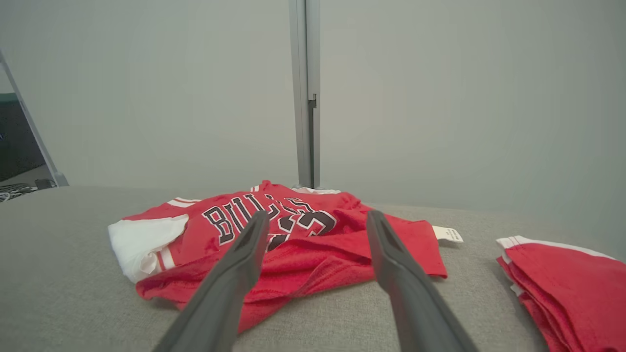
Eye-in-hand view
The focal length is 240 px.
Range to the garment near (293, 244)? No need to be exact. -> I'd estimate 25 cm.
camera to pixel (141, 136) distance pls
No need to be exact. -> Looks like 75 cm.
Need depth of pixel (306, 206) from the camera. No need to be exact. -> 33 cm, roughly.
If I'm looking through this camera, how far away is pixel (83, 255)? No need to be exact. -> The camera is 27 cm from pixel (83, 255).
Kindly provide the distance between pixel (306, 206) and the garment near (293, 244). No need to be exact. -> Around 9 cm, point to point.
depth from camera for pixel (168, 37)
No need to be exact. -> Maybe 61 cm.
